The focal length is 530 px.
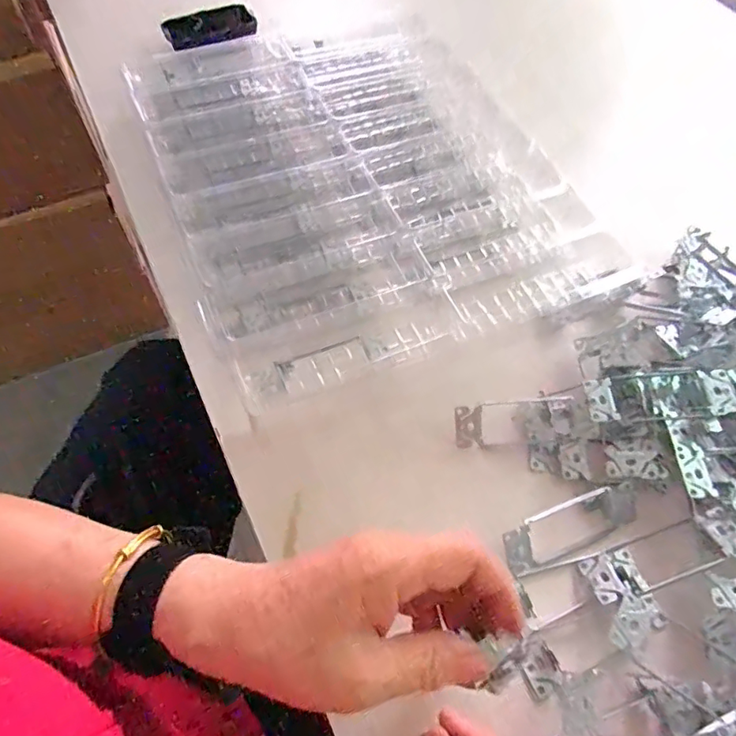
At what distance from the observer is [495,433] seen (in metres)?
0.410

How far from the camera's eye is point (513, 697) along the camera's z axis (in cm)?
32.7

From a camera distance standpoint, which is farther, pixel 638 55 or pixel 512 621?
pixel 638 55

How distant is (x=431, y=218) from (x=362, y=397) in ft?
0.662

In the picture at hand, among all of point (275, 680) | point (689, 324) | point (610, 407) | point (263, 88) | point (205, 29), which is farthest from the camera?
point (205, 29)

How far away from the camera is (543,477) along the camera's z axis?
40.1 centimetres

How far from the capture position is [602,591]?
350 millimetres

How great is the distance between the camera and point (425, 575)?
236mm

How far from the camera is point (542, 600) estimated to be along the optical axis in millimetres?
352

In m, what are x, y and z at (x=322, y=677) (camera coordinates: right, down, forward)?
(-0.019, 0.133, 0.225)

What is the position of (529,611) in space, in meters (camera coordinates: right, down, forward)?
(0.106, 0.160, 0.345)

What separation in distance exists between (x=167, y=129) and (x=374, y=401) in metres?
0.333

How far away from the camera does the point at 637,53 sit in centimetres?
75.5

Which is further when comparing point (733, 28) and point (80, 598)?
point (733, 28)

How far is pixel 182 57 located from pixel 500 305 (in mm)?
445

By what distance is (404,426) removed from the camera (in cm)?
40.0

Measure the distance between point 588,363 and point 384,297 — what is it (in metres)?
0.178

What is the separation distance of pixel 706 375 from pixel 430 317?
0.208m

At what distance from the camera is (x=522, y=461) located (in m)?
0.406

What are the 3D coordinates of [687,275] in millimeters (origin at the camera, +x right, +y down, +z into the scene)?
(288, -84, 474)

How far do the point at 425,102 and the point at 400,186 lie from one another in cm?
13.5

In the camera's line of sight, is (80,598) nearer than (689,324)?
Yes

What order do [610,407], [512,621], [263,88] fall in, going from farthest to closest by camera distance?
[263,88] → [610,407] → [512,621]
